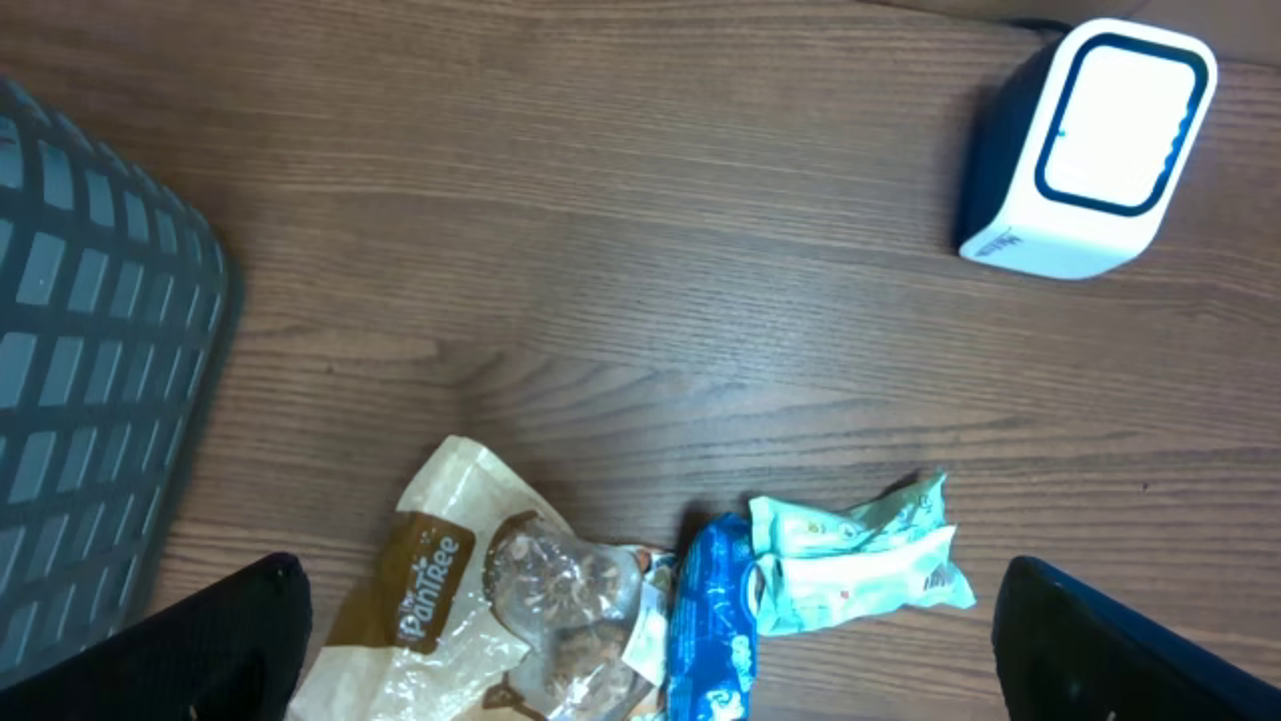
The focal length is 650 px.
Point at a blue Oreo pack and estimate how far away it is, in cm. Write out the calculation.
Pixel: (713, 619)
Edge pixels: (673, 617), (753, 619)
Apparent size = √((753 − 673)² + (619 − 617)²) = 80 px
True size ≈ 4.3 cm
Distance = focal length × true size ÷ apparent size = 650 × 4.3 ÷ 80 = 34.9 cm
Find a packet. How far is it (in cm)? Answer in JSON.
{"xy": [501, 627], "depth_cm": 34.9}
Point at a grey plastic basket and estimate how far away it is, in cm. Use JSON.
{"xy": [117, 273], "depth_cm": 26.8}
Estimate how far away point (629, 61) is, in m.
0.409
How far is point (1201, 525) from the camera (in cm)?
41.2
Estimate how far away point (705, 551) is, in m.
0.352
